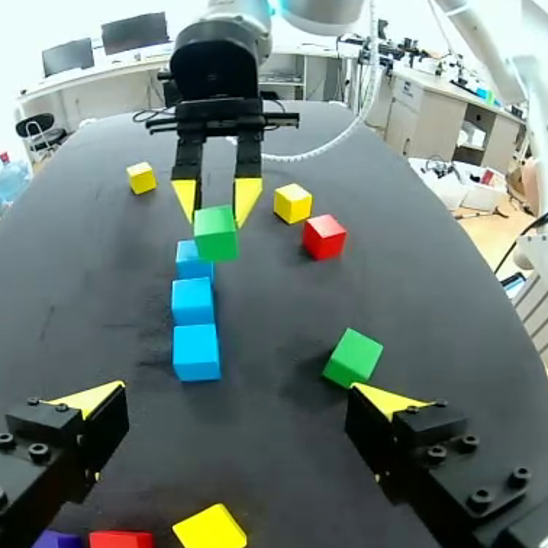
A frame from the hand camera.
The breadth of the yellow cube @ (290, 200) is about 1.7 inches.
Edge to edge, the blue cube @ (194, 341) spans 1.2 inches.
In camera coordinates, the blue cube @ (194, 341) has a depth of 8.2 inches.
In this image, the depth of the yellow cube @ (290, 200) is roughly 12.4 inches.
